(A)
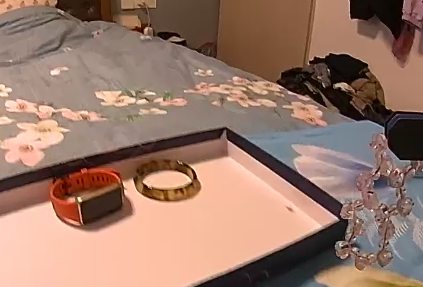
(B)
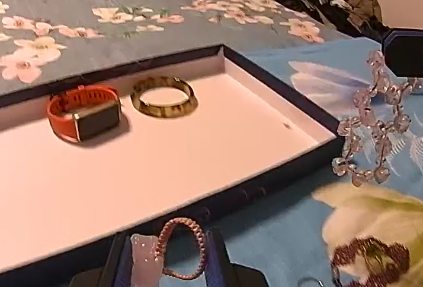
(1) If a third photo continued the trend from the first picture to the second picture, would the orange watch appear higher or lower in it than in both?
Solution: Higher
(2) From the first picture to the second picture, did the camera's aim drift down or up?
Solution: Down
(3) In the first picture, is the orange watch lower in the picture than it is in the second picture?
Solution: Yes
